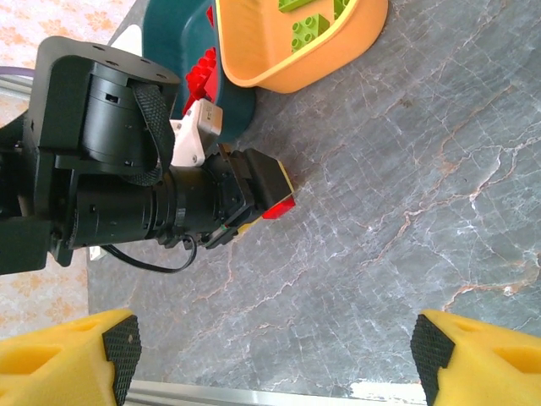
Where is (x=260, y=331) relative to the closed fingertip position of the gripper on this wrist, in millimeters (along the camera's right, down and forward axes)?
(-15, 109, 270)

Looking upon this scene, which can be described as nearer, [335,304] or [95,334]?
[95,334]

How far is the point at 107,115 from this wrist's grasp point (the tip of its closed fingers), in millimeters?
144

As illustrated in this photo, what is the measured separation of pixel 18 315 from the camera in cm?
68.2

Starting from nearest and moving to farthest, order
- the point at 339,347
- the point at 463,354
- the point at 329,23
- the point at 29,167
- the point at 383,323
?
the point at 463,354 → the point at 29,167 → the point at 383,323 → the point at 339,347 → the point at 329,23

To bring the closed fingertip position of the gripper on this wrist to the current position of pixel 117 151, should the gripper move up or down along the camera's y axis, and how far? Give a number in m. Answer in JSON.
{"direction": "up", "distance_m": 0.062}

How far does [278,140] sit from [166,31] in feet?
0.897

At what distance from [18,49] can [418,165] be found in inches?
34.29

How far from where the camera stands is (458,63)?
0.246 metres

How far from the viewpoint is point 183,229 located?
249 millimetres

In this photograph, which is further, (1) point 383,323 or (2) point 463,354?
(1) point 383,323

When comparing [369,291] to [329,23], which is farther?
[329,23]

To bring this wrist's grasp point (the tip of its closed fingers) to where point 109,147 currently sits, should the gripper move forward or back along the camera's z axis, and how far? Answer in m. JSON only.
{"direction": "forward", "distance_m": 0.088}

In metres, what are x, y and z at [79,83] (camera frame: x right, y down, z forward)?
(-0.097, -0.058, 0.164)

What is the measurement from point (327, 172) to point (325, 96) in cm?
7.6

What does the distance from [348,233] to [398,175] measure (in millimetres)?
67

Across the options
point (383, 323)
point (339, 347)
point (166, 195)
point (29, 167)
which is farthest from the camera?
point (339, 347)

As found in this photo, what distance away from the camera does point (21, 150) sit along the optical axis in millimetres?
201

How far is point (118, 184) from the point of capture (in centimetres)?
21.0

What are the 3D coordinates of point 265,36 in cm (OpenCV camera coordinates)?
(-0.9, -18.6, 37.5)

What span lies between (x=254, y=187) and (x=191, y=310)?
255mm

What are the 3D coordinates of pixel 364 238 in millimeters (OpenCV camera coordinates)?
(79, 33, 287)

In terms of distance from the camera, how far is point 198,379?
43.4 centimetres

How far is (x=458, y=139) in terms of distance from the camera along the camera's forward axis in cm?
24.2

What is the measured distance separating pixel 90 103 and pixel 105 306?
1.953 ft

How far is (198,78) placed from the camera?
437mm

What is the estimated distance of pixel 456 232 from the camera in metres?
0.239
